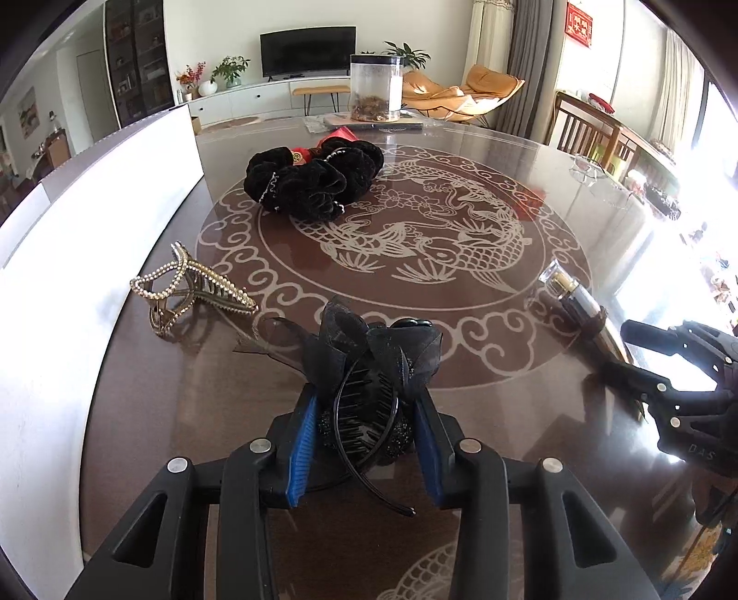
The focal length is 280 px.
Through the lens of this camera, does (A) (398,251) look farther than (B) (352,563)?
Yes

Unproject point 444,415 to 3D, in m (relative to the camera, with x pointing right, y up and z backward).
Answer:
(0.029, -0.033, -0.091)

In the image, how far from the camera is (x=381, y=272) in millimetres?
179

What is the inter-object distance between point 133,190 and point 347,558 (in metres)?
0.272

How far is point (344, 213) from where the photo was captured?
0.217 meters

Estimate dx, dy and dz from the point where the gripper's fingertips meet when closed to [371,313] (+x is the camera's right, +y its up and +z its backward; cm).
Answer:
(0.6, 3.8, -2.9)

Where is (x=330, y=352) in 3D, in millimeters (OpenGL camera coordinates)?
(-12, -12, -109)

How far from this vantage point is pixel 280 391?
13.0 centimetres

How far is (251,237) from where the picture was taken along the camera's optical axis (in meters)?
0.198

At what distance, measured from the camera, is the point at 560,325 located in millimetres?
160

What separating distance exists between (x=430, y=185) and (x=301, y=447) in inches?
10.38

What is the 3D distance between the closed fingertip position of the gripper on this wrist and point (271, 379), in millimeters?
44

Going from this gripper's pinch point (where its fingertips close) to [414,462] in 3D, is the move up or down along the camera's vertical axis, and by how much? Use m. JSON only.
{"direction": "down", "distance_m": 0.028}

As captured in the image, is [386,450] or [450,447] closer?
[450,447]

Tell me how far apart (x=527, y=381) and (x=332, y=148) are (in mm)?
239

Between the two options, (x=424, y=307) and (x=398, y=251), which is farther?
(x=398, y=251)

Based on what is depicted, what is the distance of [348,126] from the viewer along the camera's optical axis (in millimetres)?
358

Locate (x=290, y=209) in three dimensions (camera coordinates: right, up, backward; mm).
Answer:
(-54, 84, -200)

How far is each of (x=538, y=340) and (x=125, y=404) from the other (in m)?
0.252

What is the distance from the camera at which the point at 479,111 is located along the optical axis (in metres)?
1.431

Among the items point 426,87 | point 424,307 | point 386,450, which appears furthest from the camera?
point 426,87

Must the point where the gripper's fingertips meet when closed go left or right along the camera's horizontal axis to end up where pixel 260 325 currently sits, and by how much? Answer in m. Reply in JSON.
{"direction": "left", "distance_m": 0.056}

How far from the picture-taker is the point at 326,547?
0.291ft

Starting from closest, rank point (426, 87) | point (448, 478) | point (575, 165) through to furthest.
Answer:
point (448, 478), point (575, 165), point (426, 87)

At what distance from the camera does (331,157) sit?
0.207m

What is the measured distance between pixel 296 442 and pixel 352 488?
4.5 cm

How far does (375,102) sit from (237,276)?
1.230 feet
